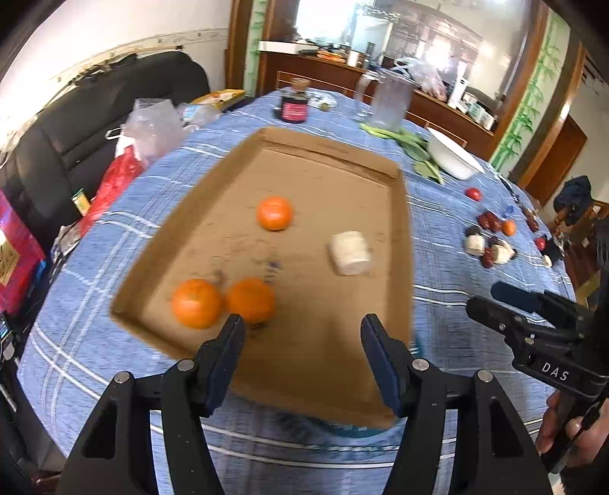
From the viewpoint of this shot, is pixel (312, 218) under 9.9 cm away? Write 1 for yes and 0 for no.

0

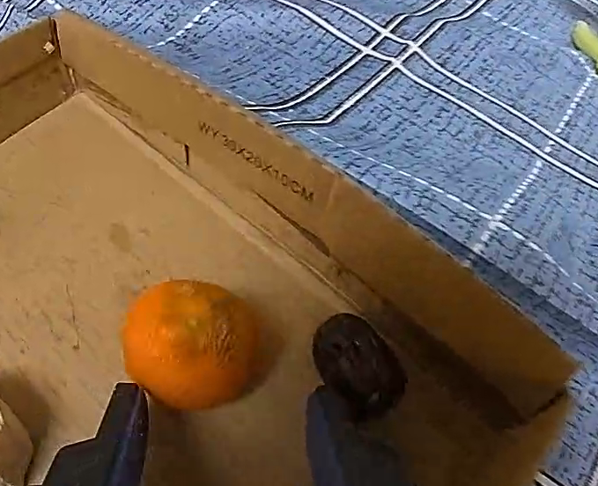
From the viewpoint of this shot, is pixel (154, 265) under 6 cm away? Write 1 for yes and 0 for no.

0

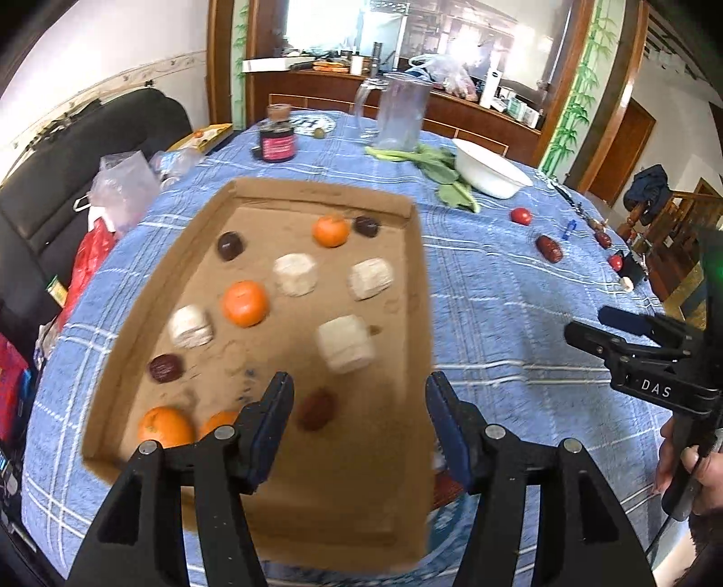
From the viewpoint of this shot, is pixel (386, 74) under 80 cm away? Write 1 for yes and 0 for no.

1

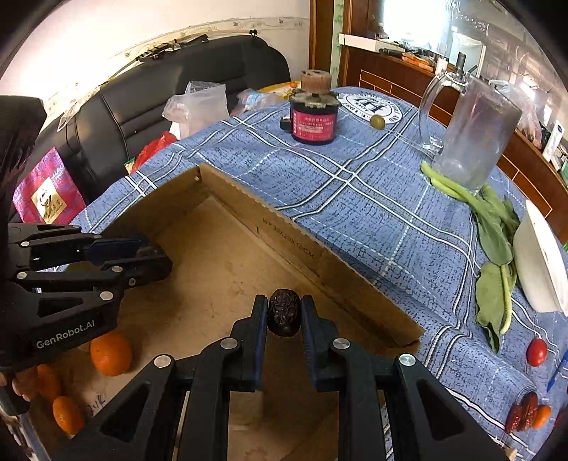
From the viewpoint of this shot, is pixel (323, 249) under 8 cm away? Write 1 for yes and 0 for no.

0

